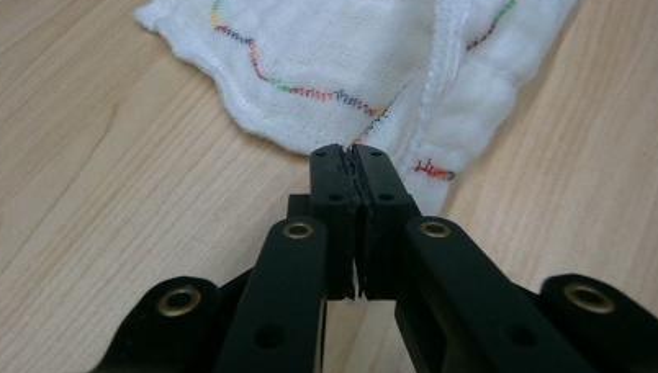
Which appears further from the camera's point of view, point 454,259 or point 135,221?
point 135,221

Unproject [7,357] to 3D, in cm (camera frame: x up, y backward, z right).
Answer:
(-5.8, -11.8, -10.9)

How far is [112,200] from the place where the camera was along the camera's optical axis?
139 mm

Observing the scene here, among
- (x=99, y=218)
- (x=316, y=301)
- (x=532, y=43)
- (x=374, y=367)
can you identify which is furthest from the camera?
(x=532, y=43)

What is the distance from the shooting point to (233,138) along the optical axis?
150 mm

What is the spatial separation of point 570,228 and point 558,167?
0.025m

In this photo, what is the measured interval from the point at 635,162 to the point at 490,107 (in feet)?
0.203

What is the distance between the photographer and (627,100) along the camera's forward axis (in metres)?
0.156

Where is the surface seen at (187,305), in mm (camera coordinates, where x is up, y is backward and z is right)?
(-21, -63, -25)

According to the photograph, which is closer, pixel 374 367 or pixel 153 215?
pixel 374 367

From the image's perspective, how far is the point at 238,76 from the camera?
16.2cm

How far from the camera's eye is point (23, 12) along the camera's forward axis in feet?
0.589

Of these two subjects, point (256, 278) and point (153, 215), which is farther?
point (153, 215)

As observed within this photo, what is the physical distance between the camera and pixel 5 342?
4.70 inches

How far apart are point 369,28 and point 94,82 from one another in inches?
5.21

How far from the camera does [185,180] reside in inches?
5.60

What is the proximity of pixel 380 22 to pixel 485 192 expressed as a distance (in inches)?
3.77

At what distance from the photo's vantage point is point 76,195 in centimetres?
14.0

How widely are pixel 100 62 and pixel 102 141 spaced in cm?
4.5

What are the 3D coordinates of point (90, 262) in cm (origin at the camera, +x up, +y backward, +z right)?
(-2.8, -13.0, -8.9)

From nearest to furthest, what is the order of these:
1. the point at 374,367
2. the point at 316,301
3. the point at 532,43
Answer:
the point at 316,301, the point at 374,367, the point at 532,43

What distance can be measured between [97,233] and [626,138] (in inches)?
8.53

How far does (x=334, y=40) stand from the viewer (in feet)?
0.558
